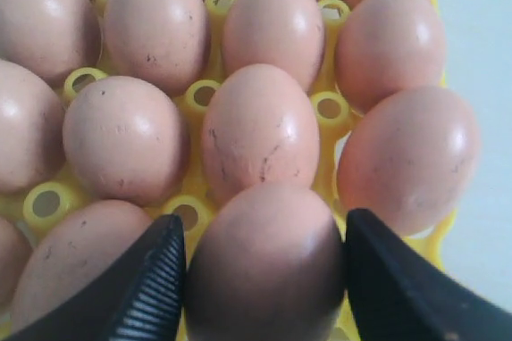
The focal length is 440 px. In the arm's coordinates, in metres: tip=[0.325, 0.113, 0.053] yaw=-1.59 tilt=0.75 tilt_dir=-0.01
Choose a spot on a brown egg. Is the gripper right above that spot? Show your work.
Brown egg: at (264, 282)
Spot straight below the gripper: (263, 246)
Error right in the image ≈ 0.000 m
Error up in the image ≈ -0.010 m
Image right, in the arm's axes = (cos(yaw), sin(yaw)) = (cos(-1.59), sin(-1.59)) = (-0.019, -1.000)
Image up, in the arm's axes = (-sin(yaw), cos(yaw)) = (1.000, -0.019)
Move = error right × image right + error up × image up = 0.000 × (-0.019, -1.000) + (-0.010) × (1.000, -0.019) = (-0.010, 0.000) m
Goal = tip + move = (0.325, 0.113) + (-0.010, 0.000) = (0.315, 0.113) m
Length of the move = √((-0.010)² + 0.000²) = 0.010 m
Lined up (within 0.02 m)? 0.010 < 0.02, so yes
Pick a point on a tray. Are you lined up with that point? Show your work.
Tray: at (200, 95)
Spot straight below the gripper: (263, 246)
Error right in the image ≈ -0.024 m
Error up in the image ≈ 0.061 m
Image right, in the arm's axes = (cos(yaw), sin(yaw)) = (cos(-1.59), sin(-1.59)) = (-0.019, -1.000)
Image up, in the arm's axes = (-sin(yaw), cos(yaw)) = (1.000, -0.019)
Move = error right × image right + error up × image up = -0.024 × (-0.019, -1.000) + 0.061 × (1.000, -0.019) = (0.061, 0.023) m
Goal = tip + move = (0.325, 0.113) + (0.061, 0.023) = (0.386, 0.136) m
Length of the move = √(0.061² + 0.023²) = 0.065 m
Lined up (within 0.02 m)? 0.065 ≥ 0.02, so no
